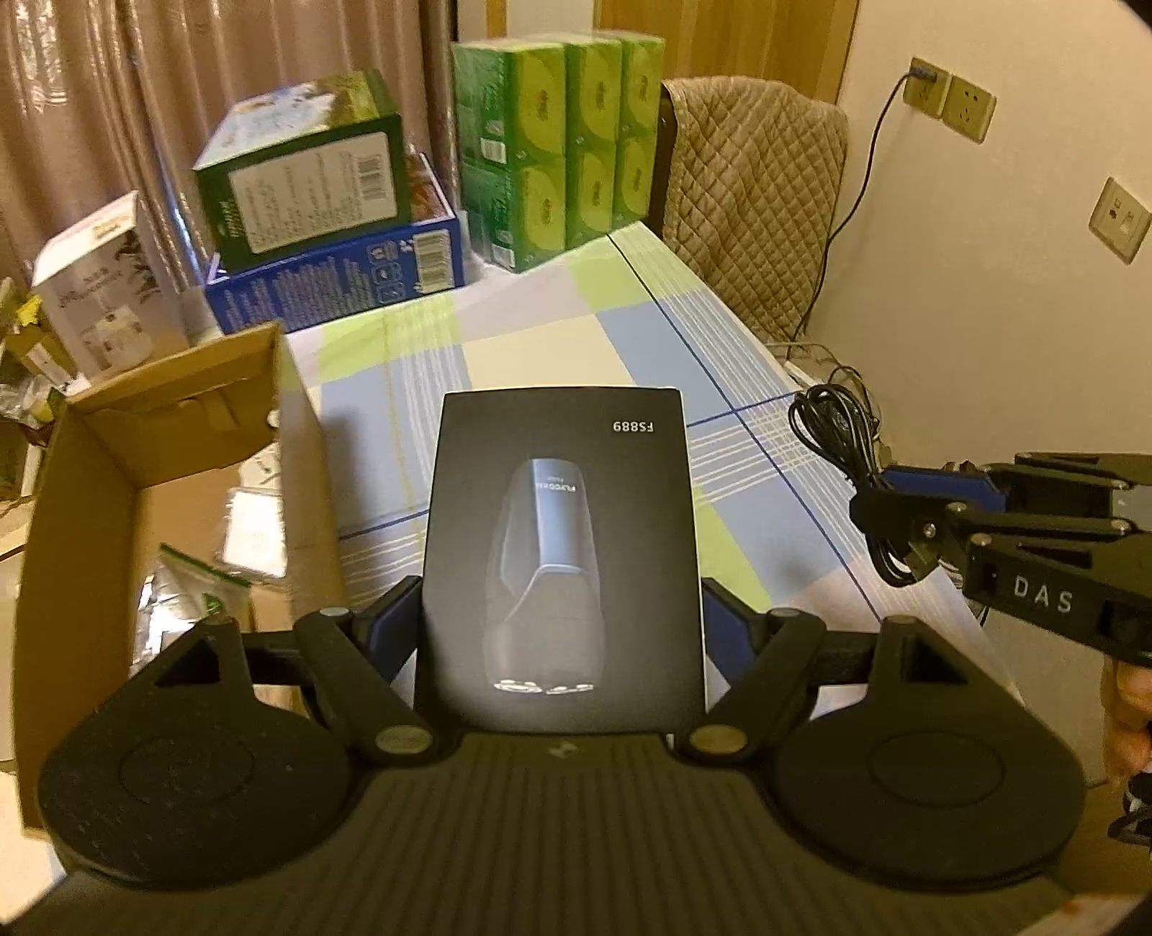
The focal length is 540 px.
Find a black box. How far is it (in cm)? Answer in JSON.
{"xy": [561, 577], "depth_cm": 13.4}
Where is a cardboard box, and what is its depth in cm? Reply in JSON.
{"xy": [302, 167], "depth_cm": 39.5}
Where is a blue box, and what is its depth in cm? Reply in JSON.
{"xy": [314, 287], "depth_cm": 49.6}
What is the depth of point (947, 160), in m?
0.59
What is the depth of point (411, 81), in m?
1.11
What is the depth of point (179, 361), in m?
0.32
